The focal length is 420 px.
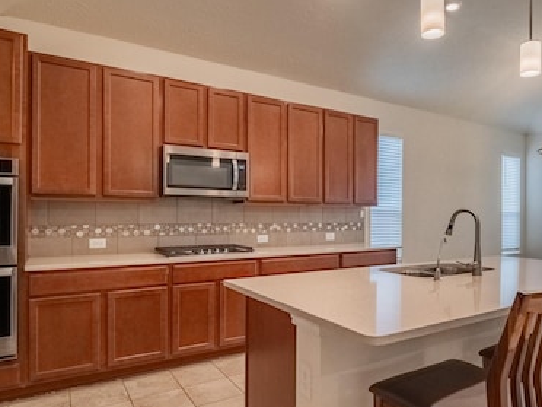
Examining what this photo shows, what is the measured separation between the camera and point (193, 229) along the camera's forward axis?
406 centimetres

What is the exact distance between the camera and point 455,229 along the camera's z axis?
5.83 meters

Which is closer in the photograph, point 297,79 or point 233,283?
point 233,283

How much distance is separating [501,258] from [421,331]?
2.12 metres

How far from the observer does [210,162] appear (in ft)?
12.3

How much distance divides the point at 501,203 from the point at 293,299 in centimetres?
603

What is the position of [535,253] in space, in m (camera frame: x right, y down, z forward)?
(4.42, 0.83, 6.41)

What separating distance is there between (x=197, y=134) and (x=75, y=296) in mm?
1588

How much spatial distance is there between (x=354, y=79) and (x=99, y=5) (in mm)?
2534

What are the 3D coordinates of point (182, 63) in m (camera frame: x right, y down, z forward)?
(-0.78, -1.28, 4.02)

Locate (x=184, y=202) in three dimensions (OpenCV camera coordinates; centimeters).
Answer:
(-78, 0, 402)

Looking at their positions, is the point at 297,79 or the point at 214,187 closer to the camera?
the point at 214,187

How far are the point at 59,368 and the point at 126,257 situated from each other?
88 cm

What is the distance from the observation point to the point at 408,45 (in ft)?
13.3

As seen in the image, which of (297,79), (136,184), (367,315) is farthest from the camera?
(297,79)

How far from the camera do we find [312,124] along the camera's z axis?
430 cm

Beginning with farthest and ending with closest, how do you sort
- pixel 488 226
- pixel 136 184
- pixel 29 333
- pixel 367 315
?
pixel 488 226 > pixel 136 184 > pixel 29 333 > pixel 367 315

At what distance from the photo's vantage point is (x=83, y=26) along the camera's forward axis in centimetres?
355

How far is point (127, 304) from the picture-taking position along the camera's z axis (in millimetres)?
3167

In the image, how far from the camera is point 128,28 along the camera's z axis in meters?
3.60

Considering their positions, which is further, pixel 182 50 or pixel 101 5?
pixel 182 50

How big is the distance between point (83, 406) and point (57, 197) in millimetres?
1469

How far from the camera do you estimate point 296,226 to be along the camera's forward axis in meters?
4.60
